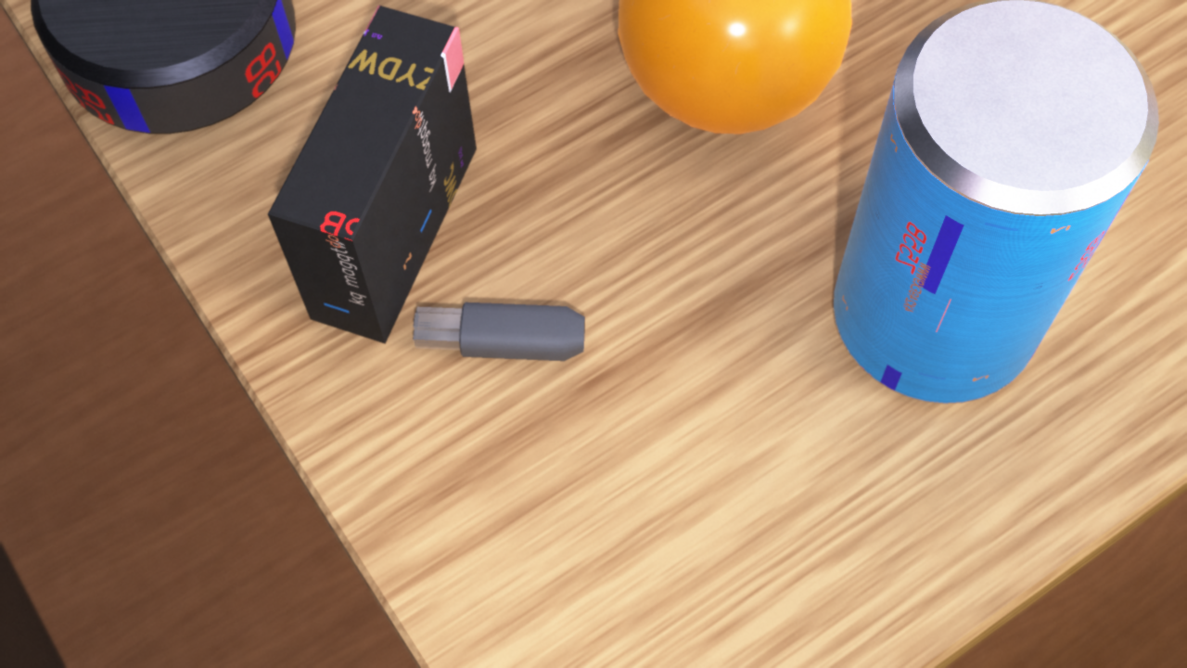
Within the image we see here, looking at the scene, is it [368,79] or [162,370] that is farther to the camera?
[162,370]

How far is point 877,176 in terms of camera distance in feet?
1.29

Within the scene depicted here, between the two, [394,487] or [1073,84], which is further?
[394,487]

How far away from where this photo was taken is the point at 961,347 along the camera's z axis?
42.1 centimetres

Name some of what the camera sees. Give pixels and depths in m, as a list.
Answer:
- can (989, 194): 0.355 m

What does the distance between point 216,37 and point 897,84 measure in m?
0.23

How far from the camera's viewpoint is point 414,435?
0.46 m

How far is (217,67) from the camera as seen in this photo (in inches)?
19.07

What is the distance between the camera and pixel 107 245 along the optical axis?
1469mm

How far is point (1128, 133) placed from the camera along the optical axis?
360 millimetres

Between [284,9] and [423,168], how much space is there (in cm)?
9.6

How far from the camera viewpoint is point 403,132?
16.84 inches

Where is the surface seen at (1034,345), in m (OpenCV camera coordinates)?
(0.132, 0.003, 0.438)

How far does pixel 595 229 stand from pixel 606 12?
91mm

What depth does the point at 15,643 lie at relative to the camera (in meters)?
1.14

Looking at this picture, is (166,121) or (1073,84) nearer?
(1073,84)

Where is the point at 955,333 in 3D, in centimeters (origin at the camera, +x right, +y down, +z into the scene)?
(10.2, 0.0, 41.4)

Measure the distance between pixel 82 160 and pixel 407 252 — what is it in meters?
1.16
